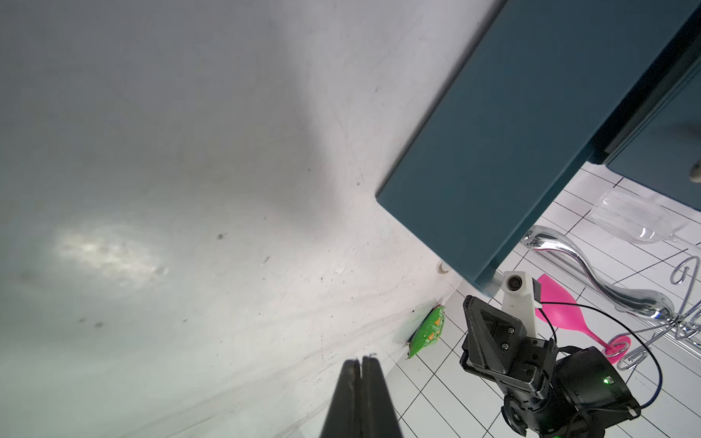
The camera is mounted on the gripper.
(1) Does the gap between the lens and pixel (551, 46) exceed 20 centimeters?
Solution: No.
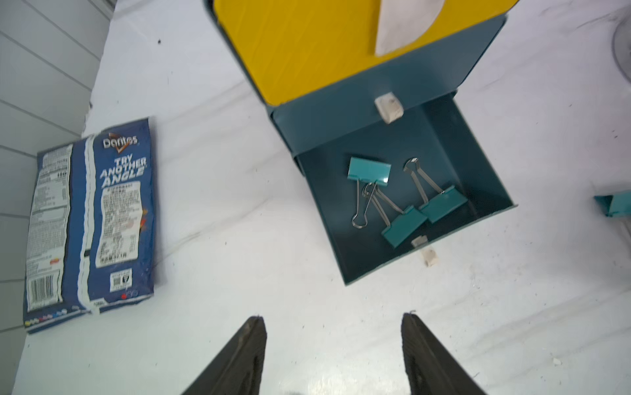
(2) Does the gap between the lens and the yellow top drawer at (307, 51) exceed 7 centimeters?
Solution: Yes.
